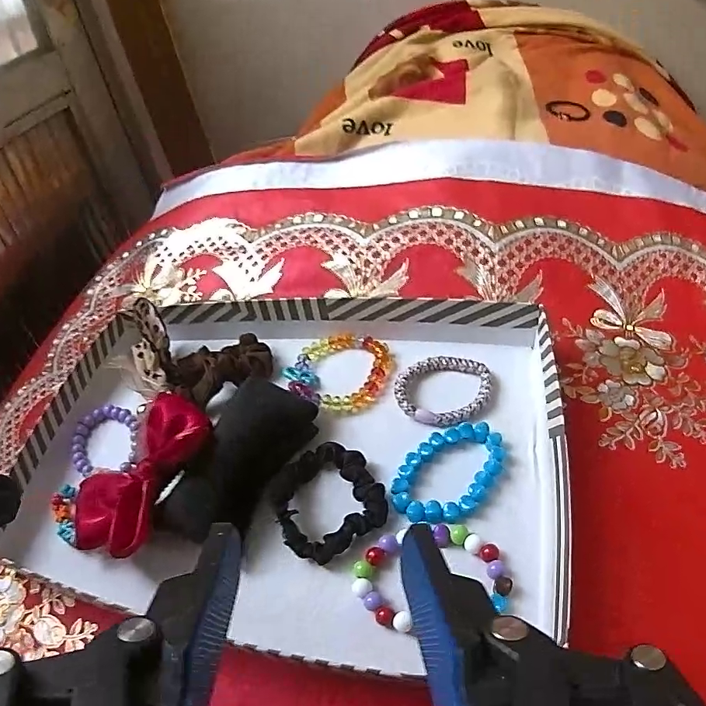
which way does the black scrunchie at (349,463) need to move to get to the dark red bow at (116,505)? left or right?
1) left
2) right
1
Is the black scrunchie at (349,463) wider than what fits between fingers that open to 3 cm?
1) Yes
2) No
1
